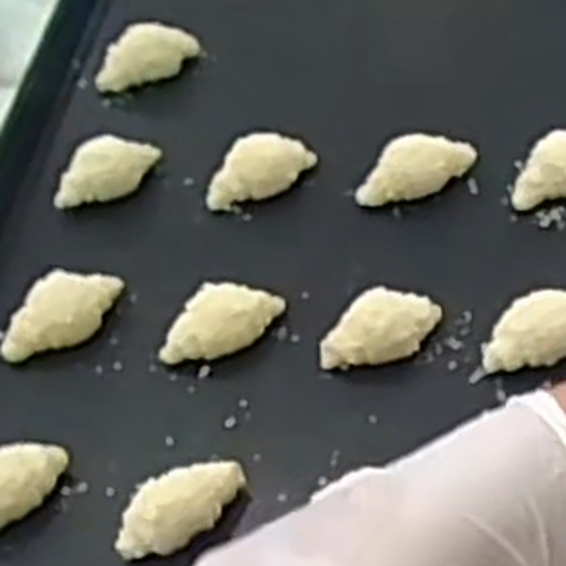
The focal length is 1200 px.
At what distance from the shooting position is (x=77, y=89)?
840mm

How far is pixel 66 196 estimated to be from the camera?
2.460ft

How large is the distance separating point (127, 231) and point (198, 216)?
0.044 meters

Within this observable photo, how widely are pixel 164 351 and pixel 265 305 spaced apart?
6.0 cm

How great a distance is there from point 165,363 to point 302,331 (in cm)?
7.6

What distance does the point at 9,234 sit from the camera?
73.3cm

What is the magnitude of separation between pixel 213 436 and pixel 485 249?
0.194 m

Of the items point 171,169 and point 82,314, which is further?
point 171,169

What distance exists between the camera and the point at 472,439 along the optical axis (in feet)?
1.192

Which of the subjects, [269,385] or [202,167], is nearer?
[269,385]

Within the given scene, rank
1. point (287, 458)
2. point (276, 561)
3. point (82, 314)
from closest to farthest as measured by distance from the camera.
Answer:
point (276, 561)
point (287, 458)
point (82, 314)

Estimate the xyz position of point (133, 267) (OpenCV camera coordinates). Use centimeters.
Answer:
(-8.5, -0.8, 70.8)

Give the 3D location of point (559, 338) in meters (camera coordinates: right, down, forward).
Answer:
(0.142, 0.028, 0.610)

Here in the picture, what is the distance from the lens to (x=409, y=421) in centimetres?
61.8

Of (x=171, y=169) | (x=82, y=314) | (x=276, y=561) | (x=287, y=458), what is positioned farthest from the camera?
(x=171, y=169)

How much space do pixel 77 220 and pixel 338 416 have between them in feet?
0.711

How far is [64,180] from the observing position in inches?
29.47

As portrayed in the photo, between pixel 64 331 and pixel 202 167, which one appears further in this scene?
pixel 202 167

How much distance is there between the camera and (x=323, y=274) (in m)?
0.695

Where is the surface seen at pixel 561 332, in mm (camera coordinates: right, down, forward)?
(143, 25, 610)

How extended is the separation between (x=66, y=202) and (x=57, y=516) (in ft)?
0.723

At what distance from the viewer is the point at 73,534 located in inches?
23.46

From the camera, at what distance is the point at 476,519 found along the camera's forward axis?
33.9 cm
